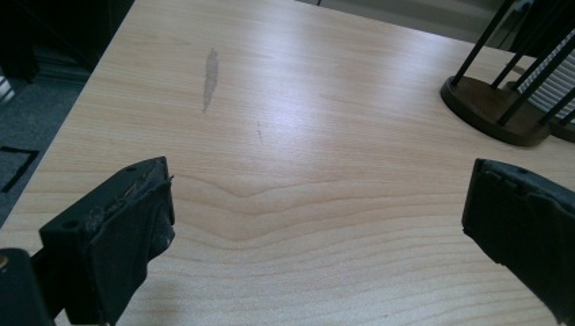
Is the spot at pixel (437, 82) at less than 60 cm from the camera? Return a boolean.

true

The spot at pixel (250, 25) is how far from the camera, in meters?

0.309 m

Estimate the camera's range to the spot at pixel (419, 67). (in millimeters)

355 mm

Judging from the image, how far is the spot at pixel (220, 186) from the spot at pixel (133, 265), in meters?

0.081 m

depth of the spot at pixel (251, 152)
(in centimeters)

17.3 cm

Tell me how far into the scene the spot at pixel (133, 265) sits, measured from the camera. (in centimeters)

6.9 cm

